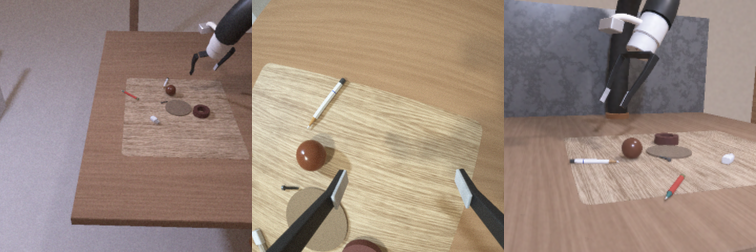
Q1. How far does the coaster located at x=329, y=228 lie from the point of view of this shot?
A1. approximately 21.9 cm

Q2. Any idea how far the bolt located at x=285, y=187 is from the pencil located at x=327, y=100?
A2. approximately 13.6 cm

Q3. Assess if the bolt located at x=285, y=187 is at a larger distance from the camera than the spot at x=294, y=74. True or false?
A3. false

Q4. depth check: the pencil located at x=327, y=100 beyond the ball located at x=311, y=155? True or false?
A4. true

